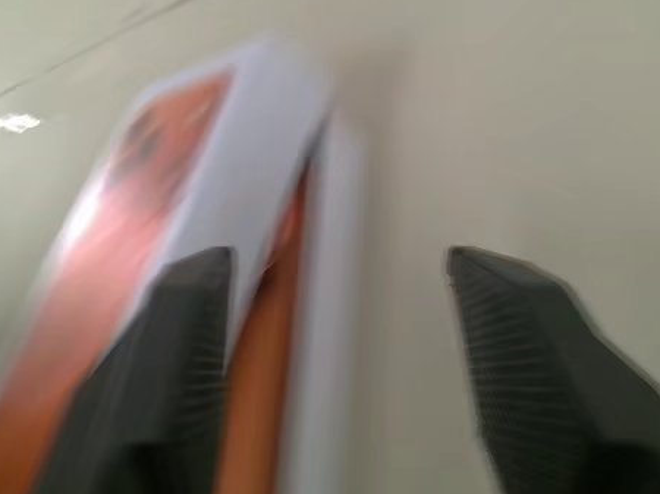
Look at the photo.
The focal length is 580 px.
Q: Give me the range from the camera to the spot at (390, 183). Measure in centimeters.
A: 17.2 cm
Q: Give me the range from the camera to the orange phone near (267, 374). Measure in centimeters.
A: 14.0 cm
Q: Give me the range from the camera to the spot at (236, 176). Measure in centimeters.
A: 14.9 cm
